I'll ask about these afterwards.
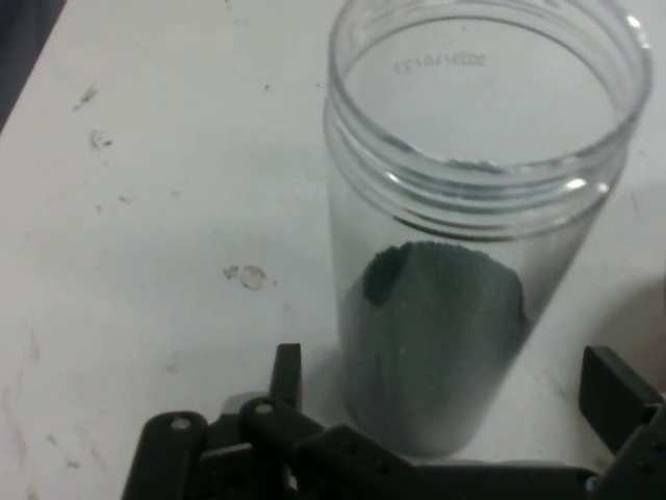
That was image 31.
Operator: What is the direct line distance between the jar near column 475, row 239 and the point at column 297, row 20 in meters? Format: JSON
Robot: {"result_m": 0.317}
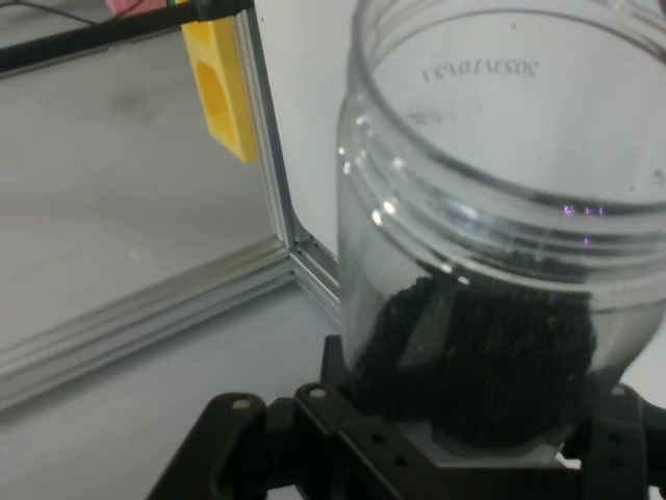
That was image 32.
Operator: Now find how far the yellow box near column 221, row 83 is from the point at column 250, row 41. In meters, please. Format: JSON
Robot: {"result_m": 0.100}
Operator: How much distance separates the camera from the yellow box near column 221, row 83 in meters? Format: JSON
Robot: {"result_m": 0.873}
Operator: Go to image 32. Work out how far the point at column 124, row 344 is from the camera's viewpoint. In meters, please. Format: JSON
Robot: {"result_m": 0.889}
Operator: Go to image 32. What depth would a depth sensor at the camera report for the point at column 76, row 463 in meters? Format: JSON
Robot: {"result_m": 0.775}
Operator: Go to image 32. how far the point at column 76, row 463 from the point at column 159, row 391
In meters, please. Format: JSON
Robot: {"result_m": 0.129}
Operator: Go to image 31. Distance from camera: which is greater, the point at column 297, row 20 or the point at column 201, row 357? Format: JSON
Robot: {"result": "point at column 297, row 20"}
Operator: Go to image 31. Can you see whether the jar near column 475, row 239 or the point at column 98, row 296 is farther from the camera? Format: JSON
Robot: {"result": "point at column 98, row 296"}
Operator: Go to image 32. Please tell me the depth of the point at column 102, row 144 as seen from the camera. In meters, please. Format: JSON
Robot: {"result_m": 1.494}
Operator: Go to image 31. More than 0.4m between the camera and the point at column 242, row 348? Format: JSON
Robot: {"result": false}
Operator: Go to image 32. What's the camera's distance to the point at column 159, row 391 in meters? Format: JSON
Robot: {"result_m": 0.844}
